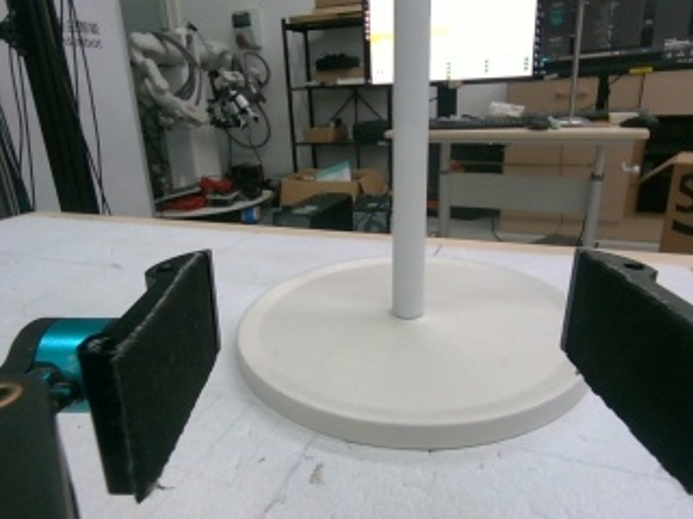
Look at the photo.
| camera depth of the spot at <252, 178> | 326 centimetres. |
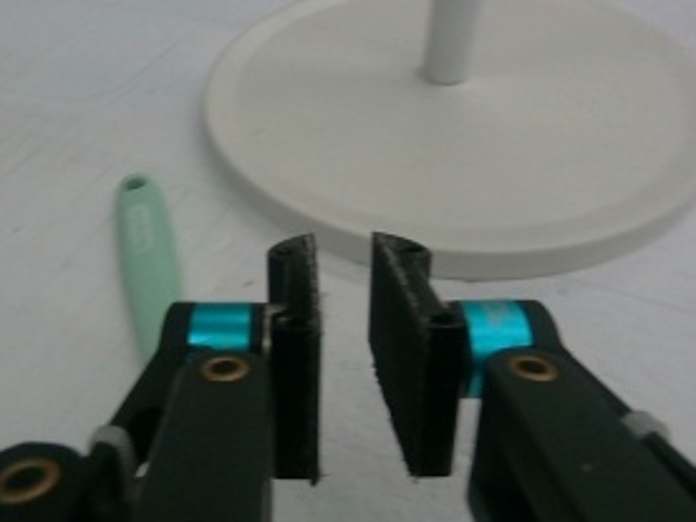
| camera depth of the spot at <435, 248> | 17 centimetres. |
